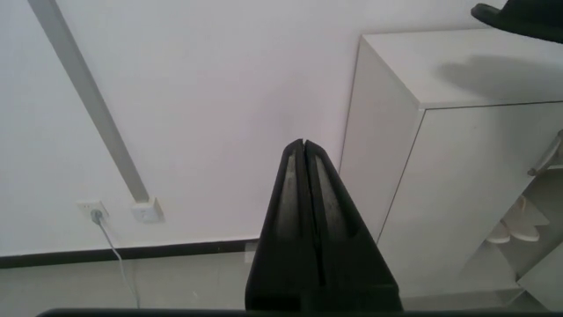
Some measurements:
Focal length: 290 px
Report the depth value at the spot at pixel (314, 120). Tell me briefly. Its depth is about 687 mm.
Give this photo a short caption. White cabinet against a white wall
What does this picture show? It shows a dark gripper in front of a white wall, with a white cabinet on the right and a cable plugged in on the left.
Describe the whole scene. A black gripper points into a plain room with a white wall and a dark baseboard. A white cabinet stands on the right, with part of a dark object above it. On the left, a grey strip runs down the wall towards outlets, and a white cable hangs from one of them.
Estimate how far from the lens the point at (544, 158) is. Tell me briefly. The point at (544, 158) sits about 438 mm away.
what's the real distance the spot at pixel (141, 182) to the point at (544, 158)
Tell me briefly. My estimate is 852 mm.
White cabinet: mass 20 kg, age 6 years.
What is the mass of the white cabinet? The white cabinet has a mass of 20 kg.
